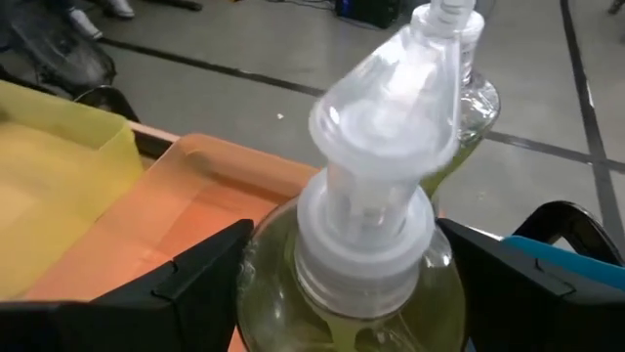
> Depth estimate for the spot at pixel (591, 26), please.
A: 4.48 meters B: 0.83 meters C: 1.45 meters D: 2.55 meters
D: 2.55 meters
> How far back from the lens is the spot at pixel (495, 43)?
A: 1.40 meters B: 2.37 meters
B: 2.37 meters
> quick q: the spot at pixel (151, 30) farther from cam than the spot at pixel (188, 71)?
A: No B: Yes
B: Yes
